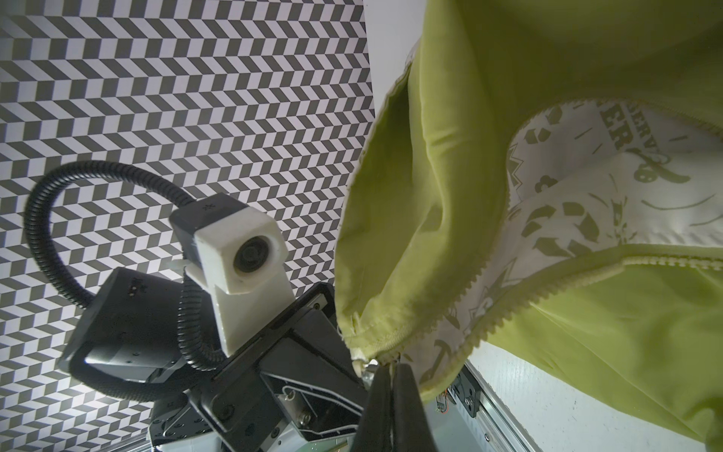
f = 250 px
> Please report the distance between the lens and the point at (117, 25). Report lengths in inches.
16.4
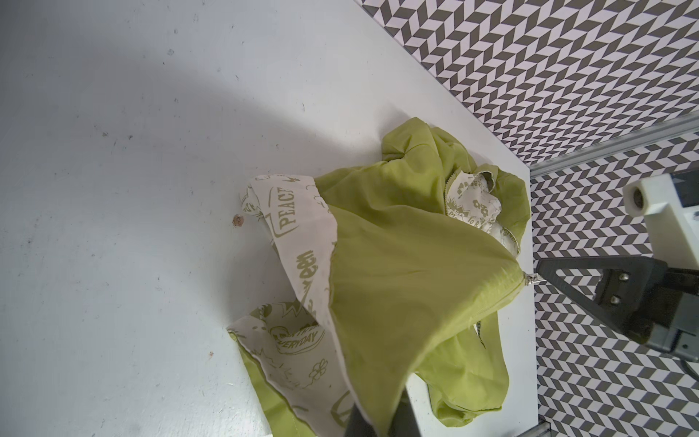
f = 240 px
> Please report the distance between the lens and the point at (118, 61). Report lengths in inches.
8.7
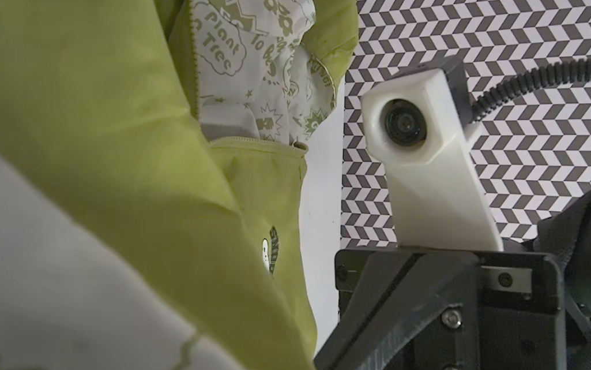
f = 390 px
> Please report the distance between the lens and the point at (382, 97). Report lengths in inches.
6.0
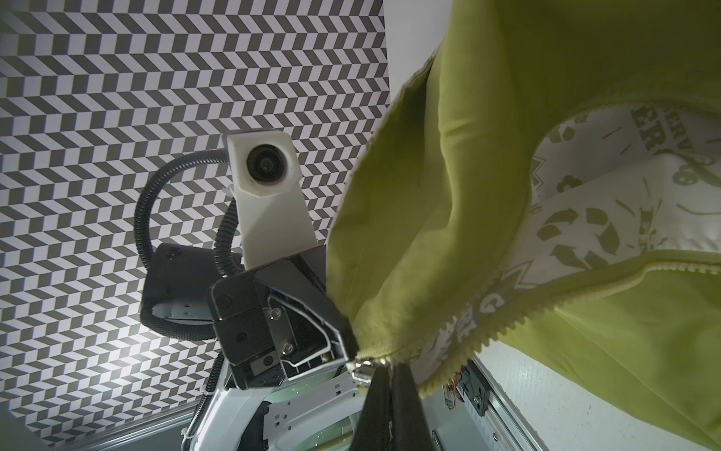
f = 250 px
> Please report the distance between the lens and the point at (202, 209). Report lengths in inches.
22.3
